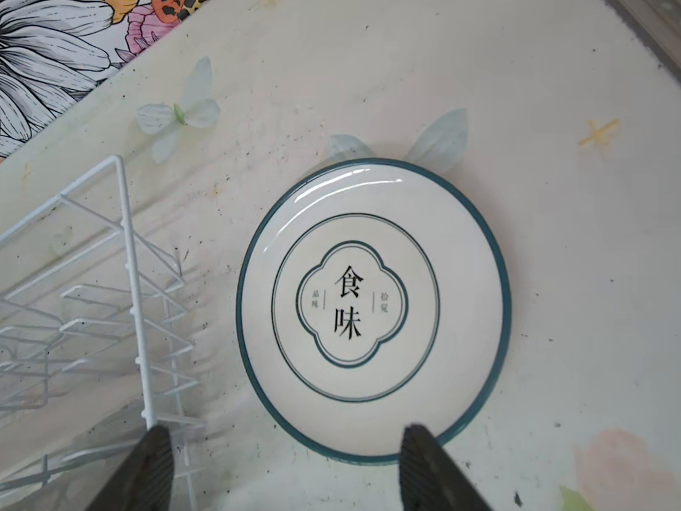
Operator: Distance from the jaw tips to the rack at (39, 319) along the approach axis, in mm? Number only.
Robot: 284
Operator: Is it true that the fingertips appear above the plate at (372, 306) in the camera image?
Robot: no
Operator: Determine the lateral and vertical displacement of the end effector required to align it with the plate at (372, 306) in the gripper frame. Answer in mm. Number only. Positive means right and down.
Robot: 60, 86
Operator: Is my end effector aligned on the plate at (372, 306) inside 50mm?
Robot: no
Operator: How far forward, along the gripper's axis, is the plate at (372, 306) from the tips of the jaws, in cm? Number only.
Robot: 15
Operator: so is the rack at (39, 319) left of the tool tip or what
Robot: yes
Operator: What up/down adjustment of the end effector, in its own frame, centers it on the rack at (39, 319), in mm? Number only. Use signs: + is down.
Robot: 205
